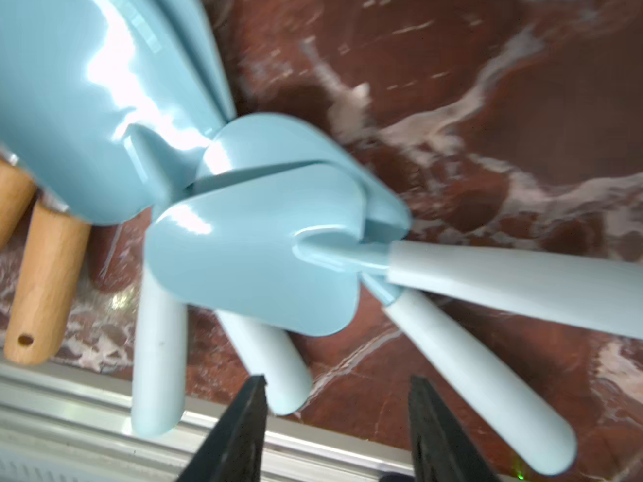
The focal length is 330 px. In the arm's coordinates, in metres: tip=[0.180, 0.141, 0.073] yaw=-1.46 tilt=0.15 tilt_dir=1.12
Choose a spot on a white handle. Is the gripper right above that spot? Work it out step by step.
White handle: at (599, 294)
Going straight down, the gripper lands at: (354, 278)
Offset right in the picture: about 0.089 m
Offset up in the picture: about 0.011 m, after correcting for the viewing angle (in raw pixels, the point is below the landing spot)
Picture right, in the arm's axes = (cos(yaw), sin(yaw)) = (cos(-1.46), sin(-1.46)) = (0.111, -0.994)
Picture up, in the arm's axes = (-sin(yaw), cos(yaw)) = (0.994, 0.111)
Move = offset right * picture right + offset up * picture up = 0.089 * (0.111, -0.994) + 0.011 * (0.994, 0.111) = (0.021, -0.087) m
Target = tip + move = (0.180, 0.141) + (0.021, -0.087) = (0.201, 0.054) m
Distance to move = sqrt(0.021^2 + (-0.087)^2) = 0.089 m
Lined up (within 0.02 m)? 0.089 >= 0.02, so no
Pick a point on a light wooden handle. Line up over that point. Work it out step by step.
Light wooden handle: at (59, 233)
Going straight down, the gripper lands at: (354, 278)
Offset right in the picture: about -0.136 m
Offset up in the picture: about 0.013 m
Picture right, in the arm's axes = (cos(yaw), sin(yaw)) = (cos(-1.46), sin(-1.46)) = (0.111, -0.994)
Picture up, in the arm's axes = (-sin(yaw), cos(yaw)) = (0.994, 0.111)
Move = offset right * picture right + offset up * picture up = -0.136 * (0.111, -0.994) + 0.013 * (0.994, 0.111) = (-0.002, 0.137) m
Target = tip + move = (0.180, 0.141) + (-0.002, 0.137) = (0.178, 0.278) m
Distance to move = sqrt((-0.002)^2 + 0.137^2) = 0.137 m
Lined up before moving (within 0.02 m)? 0.137 >= 0.02, so no
